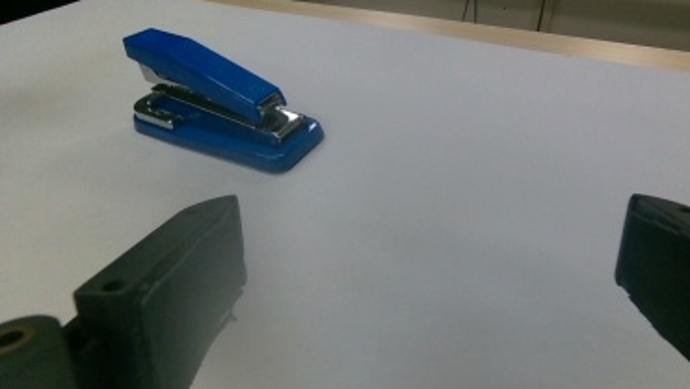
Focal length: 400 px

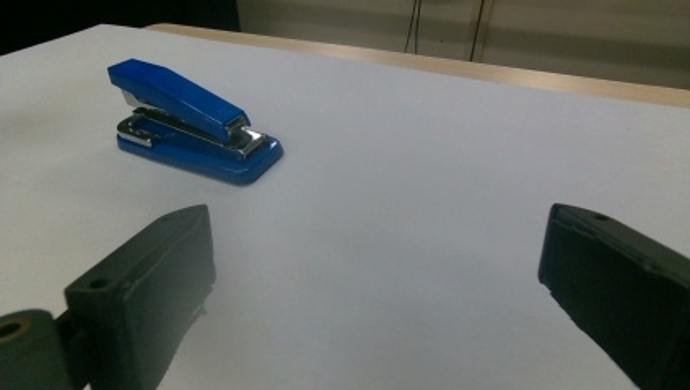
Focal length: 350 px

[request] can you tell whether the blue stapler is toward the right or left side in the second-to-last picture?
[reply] Left.
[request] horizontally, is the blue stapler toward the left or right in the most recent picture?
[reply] Left.
